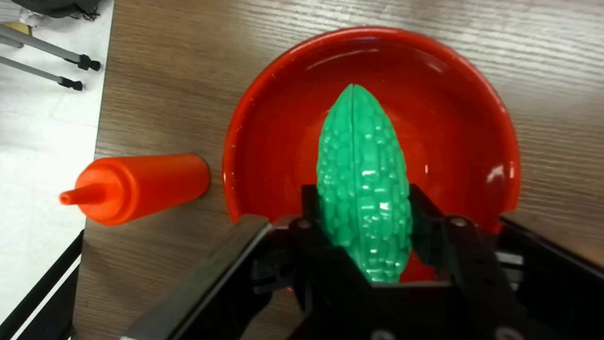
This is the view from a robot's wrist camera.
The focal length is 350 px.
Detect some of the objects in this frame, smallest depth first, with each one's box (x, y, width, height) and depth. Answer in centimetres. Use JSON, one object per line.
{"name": "orange squeeze bottle", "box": [59, 154, 151, 71], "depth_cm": 17.0}
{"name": "red bowl", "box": [223, 27, 297, 206], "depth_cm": 21.9}

